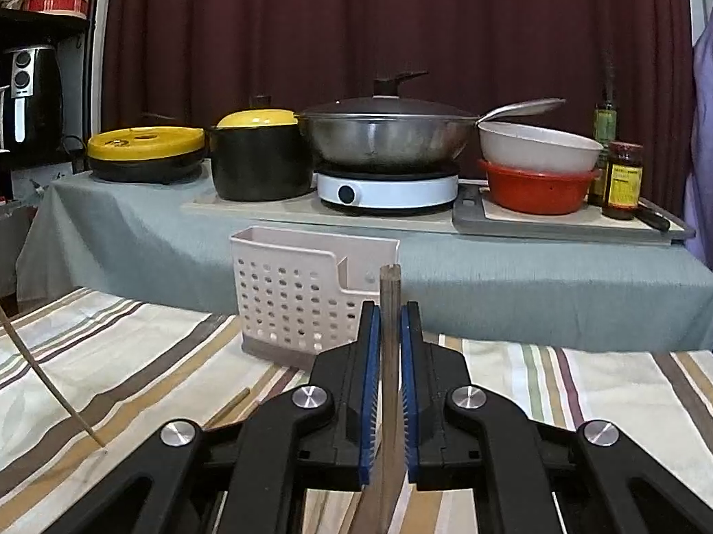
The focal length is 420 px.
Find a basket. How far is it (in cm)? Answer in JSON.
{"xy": [305, 286], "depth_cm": 42.6}
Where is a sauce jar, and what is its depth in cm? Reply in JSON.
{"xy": [624, 156], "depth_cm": 62.0}
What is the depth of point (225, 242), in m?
0.655
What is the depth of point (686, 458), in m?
0.264
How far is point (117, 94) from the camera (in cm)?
112.5
